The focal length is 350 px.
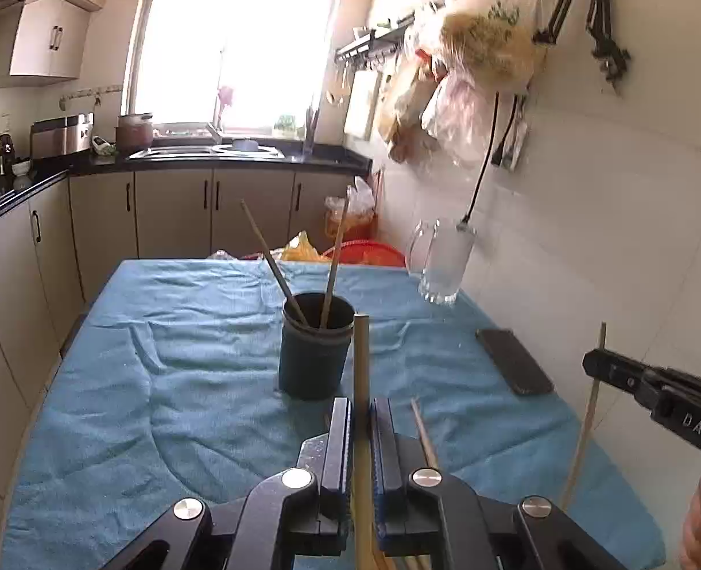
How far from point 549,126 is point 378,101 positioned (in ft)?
3.497

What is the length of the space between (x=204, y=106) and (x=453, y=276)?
6.165 ft

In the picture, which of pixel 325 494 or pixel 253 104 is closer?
pixel 325 494

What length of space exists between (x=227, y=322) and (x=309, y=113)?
1.715 m

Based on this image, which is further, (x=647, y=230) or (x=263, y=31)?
(x=263, y=31)

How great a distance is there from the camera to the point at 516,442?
0.371 meters

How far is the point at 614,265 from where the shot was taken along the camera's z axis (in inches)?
19.22

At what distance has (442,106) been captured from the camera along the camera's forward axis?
779 mm

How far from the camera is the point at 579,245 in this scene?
1.852 ft

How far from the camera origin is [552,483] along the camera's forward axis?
0.312 m

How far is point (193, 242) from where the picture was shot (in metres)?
1.529

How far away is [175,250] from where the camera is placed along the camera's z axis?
1519mm

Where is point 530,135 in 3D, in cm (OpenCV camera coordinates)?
(39.8, -34.5, 67.1)

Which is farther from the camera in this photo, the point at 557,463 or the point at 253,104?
the point at 253,104

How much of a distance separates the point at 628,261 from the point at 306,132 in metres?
1.775

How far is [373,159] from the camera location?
1564 millimetres

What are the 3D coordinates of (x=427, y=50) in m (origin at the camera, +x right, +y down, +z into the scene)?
(0.176, -0.565, 0.697)
